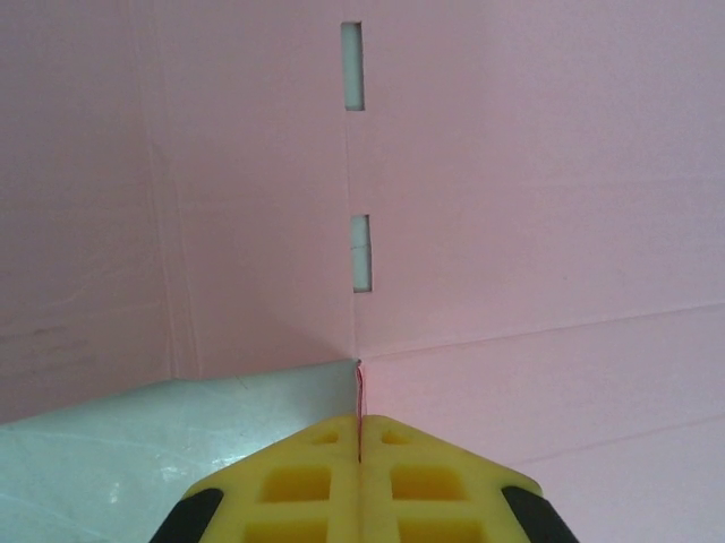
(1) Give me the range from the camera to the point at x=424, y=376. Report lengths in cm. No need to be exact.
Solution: 13 centimeters
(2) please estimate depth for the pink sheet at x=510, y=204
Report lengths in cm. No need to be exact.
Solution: 12 centimeters
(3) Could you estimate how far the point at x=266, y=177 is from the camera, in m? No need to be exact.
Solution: 0.11 meters
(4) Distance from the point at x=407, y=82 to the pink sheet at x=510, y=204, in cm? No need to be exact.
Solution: 4 centimeters
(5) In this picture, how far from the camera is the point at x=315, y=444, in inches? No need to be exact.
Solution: 3 inches
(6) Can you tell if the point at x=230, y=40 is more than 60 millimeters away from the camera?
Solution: yes
